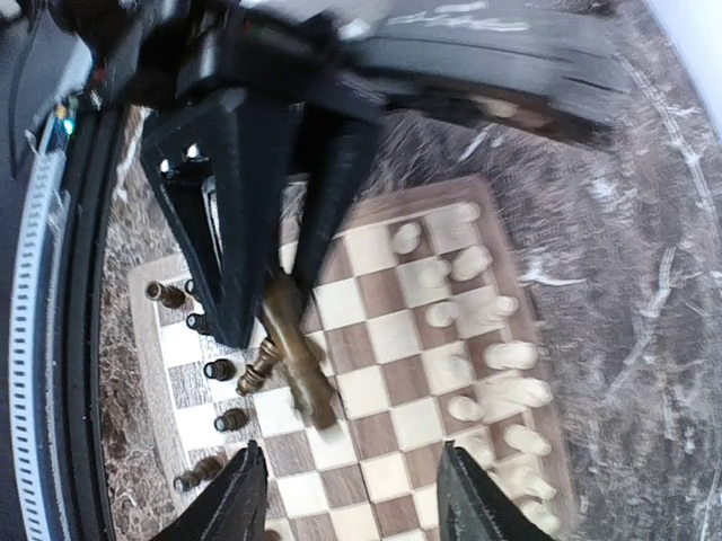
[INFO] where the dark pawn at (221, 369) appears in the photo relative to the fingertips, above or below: Above.
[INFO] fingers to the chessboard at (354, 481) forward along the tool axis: 8.6 centimeters.
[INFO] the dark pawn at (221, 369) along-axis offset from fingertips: 12.3 centimeters.
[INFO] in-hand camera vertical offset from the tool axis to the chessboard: 13.8 centimeters down.
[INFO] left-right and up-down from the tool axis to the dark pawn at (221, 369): 8.4 centimeters left / 7.1 centimeters down.
